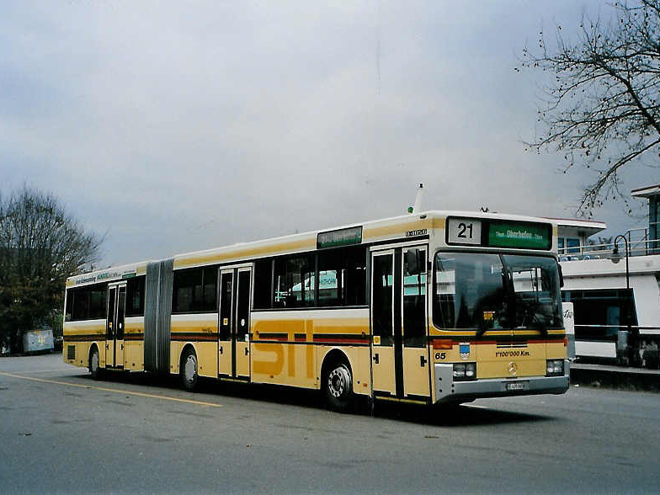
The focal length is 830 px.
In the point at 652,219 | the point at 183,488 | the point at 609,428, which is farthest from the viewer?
the point at 652,219

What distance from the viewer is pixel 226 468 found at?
8384mm

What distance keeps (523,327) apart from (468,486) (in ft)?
16.3

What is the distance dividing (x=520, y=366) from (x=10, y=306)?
4632 cm

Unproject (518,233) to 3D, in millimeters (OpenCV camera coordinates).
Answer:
(2841, -209, 12399)

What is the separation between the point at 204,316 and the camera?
60.0ft

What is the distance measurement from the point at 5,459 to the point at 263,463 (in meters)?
3.04

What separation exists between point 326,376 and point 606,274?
17.5 meters

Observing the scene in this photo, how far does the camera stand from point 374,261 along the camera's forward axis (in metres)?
13.0

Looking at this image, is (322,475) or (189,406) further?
(189,406)

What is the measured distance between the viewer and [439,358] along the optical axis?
11.4m

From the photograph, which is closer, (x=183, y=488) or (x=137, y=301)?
(x=183, y=488)

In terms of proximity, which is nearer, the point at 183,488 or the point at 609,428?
the point at 183,488

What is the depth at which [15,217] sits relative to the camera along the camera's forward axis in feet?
159

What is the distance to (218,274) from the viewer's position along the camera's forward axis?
17.9 metres

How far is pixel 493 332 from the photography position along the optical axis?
11731 millimetres

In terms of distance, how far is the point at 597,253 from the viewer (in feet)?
95.7

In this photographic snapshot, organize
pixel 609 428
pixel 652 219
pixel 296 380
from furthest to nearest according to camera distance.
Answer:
pixel 652 219 → pixel 296 380 → pixel 609 428

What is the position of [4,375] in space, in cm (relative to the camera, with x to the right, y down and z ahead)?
(-1071, 420, 2729)

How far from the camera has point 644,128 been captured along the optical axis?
21.3 meters

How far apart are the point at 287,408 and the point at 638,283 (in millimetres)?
16947

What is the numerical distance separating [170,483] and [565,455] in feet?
14.1

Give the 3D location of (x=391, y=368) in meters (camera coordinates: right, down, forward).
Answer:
(0.91, 1.81, 12.37)
